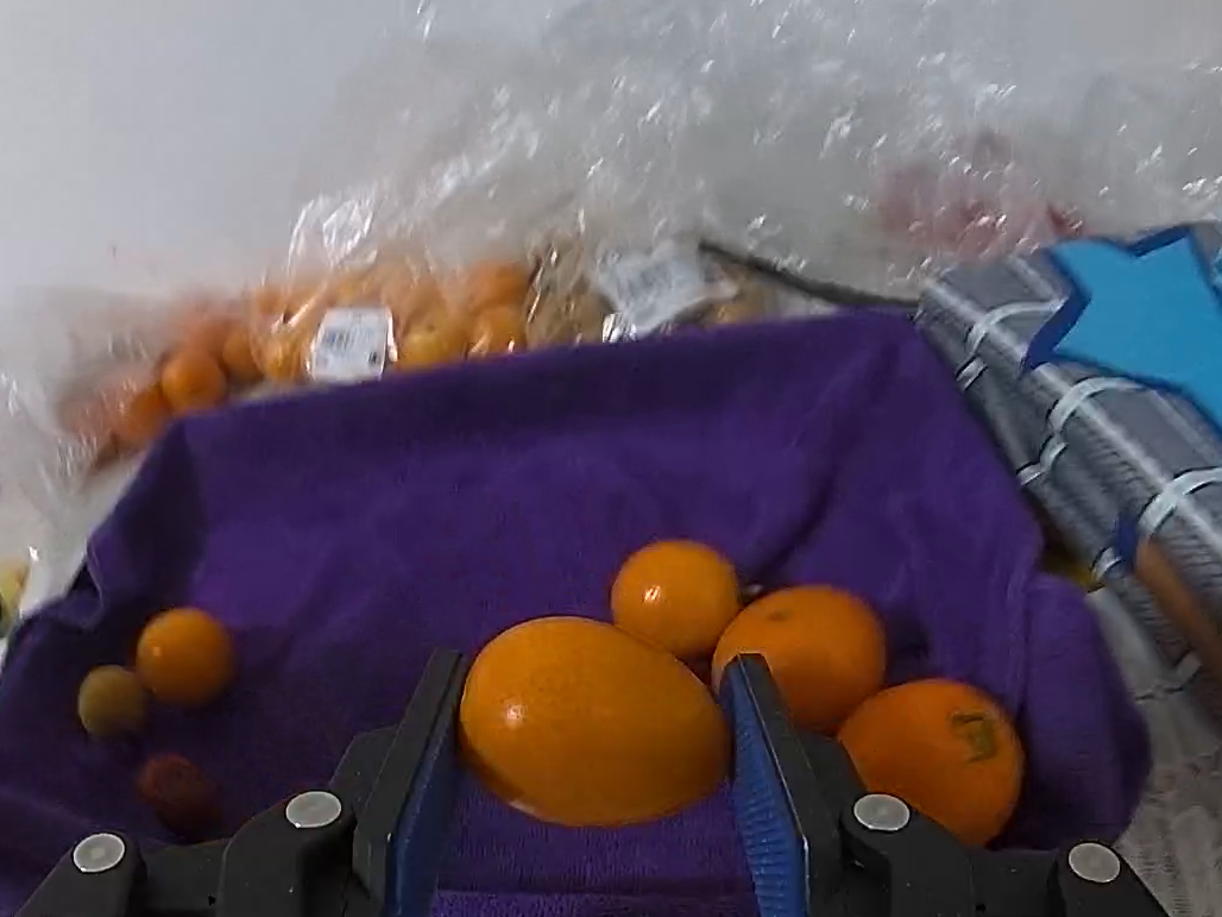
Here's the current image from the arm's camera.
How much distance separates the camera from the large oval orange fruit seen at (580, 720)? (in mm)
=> 97
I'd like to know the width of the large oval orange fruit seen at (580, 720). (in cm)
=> 3.9
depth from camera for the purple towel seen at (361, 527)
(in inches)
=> 10.7
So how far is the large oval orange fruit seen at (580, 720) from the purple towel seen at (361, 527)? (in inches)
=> 7.7
